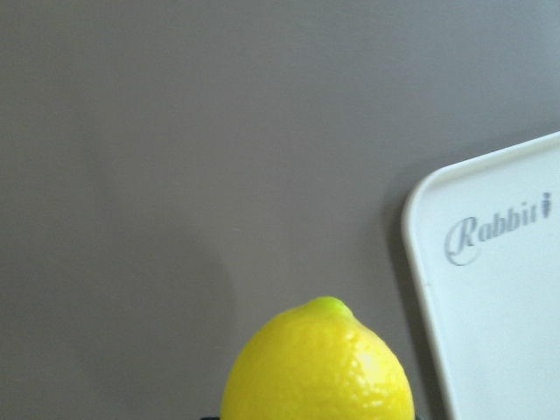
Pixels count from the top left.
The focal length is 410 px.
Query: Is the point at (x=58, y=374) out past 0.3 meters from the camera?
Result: No.
